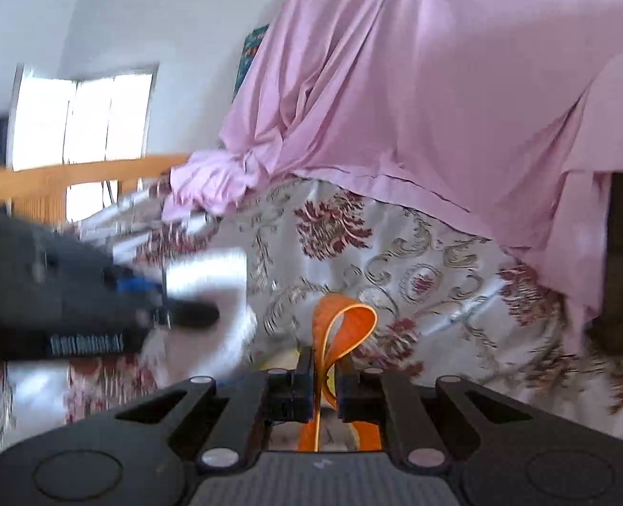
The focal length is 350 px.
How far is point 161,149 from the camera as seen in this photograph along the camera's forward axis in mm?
1370

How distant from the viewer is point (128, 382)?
32.3cm

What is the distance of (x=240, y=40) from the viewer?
1.137 m

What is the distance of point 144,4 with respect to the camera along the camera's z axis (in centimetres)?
130.1

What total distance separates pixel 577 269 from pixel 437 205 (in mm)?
307

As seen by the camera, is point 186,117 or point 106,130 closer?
point 186,117

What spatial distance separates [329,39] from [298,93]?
0.664 feet

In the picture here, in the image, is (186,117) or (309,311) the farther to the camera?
(186,117)

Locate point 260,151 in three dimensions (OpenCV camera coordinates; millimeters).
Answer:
(-144, -284, 954)

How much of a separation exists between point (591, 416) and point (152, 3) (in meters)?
2.102

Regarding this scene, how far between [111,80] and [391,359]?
193.5 cm

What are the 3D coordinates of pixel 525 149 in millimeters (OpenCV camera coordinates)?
(545, -275, 758)

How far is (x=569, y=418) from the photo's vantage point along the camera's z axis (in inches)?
13.64

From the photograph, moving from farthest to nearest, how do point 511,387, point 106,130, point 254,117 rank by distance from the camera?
point 106,130
point 254,117
point 511,387

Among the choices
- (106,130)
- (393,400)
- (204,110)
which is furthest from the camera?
(106,130)

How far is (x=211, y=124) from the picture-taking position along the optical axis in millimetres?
1240

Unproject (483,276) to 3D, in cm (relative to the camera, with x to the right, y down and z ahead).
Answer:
(27.4, 3.5, 51.4)

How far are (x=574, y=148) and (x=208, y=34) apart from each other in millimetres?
1335

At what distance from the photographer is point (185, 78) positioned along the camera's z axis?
127.1 centimetres

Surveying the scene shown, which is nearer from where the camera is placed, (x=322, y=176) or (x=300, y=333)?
(x=300, y=333)

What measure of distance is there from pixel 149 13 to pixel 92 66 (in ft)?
1.726

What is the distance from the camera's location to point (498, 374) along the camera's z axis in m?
0.423

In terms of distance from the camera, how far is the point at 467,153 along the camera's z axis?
2.688ft
